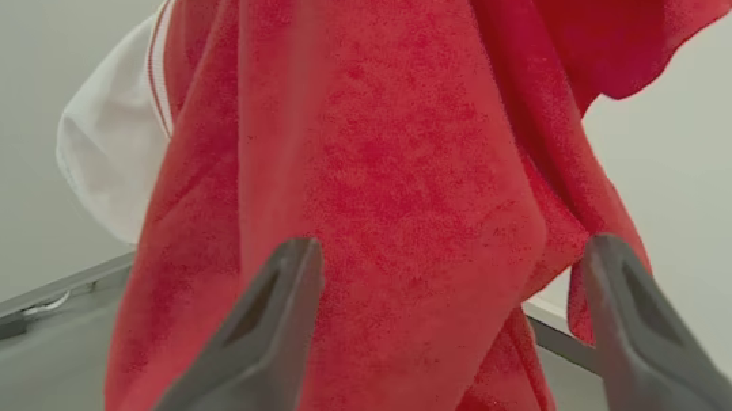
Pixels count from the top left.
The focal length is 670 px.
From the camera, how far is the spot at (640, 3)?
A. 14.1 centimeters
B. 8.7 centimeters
A
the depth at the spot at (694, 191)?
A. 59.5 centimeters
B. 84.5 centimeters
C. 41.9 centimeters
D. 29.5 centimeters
A
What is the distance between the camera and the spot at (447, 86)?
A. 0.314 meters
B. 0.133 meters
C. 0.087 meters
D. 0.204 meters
B
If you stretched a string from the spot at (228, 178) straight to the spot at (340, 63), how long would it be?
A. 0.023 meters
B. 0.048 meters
B
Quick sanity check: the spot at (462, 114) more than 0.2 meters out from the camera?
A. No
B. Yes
A
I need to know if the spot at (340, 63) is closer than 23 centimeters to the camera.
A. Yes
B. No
A
